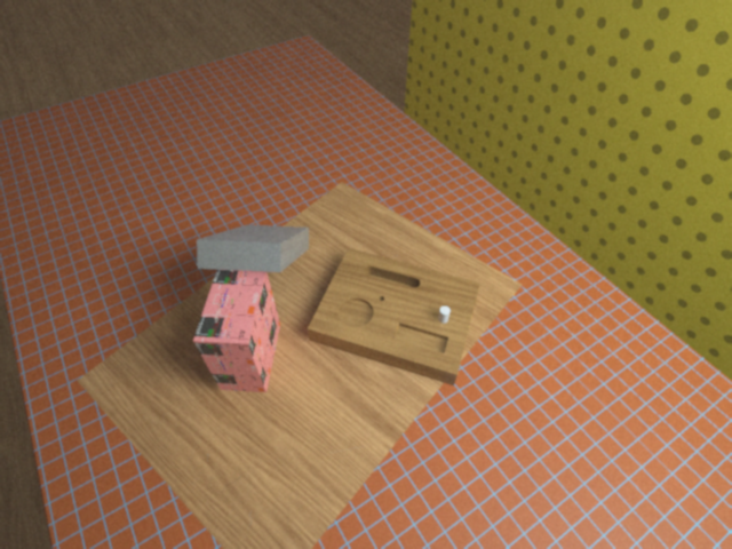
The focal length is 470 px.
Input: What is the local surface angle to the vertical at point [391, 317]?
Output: approximately 90°
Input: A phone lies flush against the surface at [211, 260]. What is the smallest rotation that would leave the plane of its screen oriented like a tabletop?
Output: approximately 50°
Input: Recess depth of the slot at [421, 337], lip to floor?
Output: approximately 7 mm
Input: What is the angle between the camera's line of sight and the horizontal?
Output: approximately 51°
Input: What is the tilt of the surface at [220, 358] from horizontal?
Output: approximately 90°
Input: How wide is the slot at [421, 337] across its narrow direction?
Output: approximately 20 mm
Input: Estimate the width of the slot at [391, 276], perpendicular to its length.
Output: approximately 14 mm
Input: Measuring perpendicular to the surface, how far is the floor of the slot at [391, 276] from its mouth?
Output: approximately 17 mm
